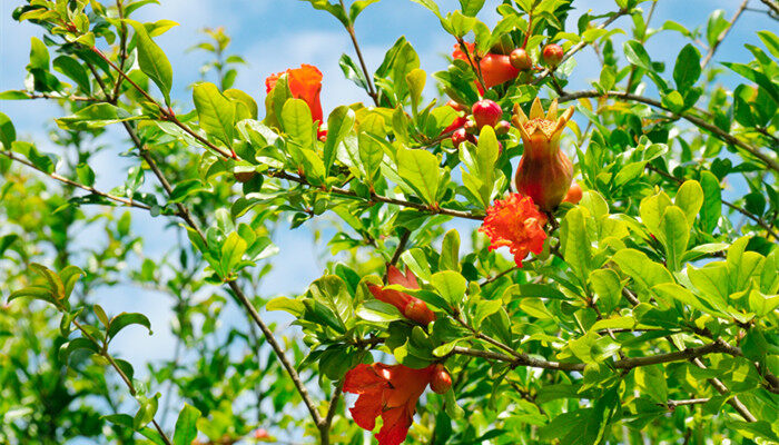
Prompt: What's the span of the green leaf at x=153, y=60 along its longest direction?
Response: 46 mm

Prompt: Determine the physical width of the crown of flower at x=540, y=120.
Response: 28 mm

Prompt: i need the depth for the crown of flower at x=540, y=120
Response: 466 mm

Prompt: Length of the orange pomegranate flower at x=543, y=155?
Response: 55 mm

